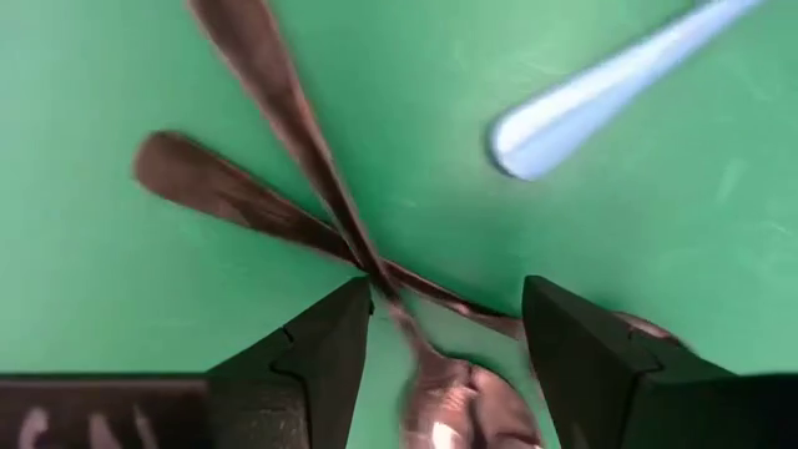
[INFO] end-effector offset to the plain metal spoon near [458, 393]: 0.6 centimetres to the right, 3.5 centimetres down, 0.1 centimetres forward
